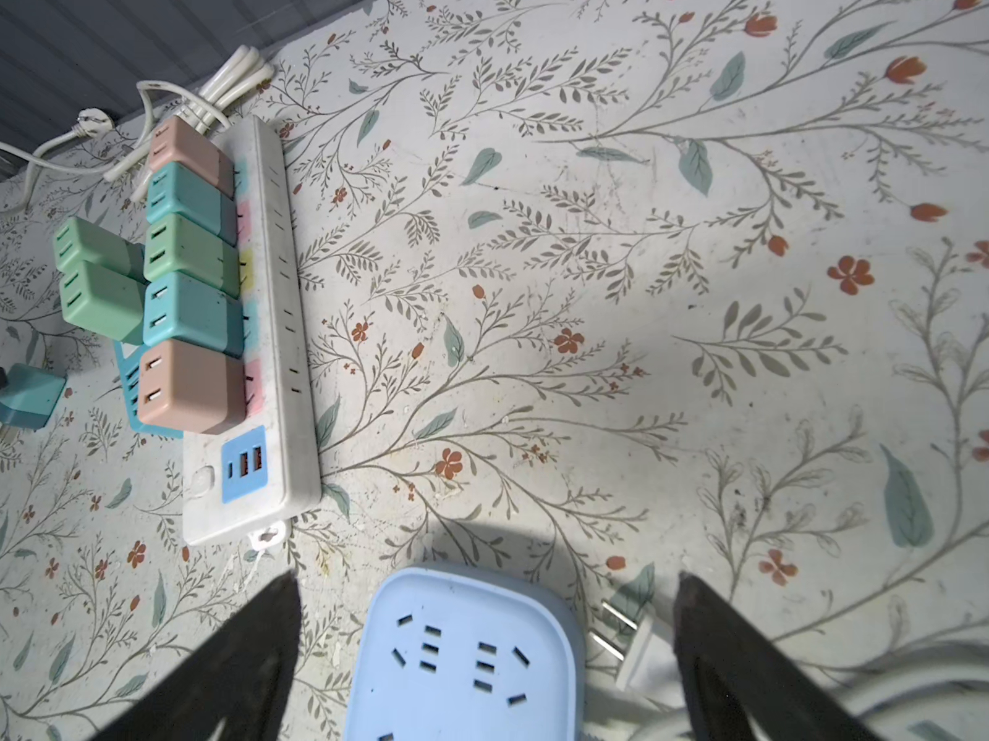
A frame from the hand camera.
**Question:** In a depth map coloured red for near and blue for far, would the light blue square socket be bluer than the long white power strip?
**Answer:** no

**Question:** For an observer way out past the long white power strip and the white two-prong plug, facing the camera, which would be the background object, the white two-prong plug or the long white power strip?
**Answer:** the white two-prong plug

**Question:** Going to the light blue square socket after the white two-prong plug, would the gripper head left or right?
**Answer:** left

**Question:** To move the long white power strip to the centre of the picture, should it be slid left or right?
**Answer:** right

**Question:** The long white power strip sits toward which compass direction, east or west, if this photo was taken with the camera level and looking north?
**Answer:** west

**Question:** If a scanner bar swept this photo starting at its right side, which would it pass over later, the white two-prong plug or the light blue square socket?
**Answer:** the light blue square socket

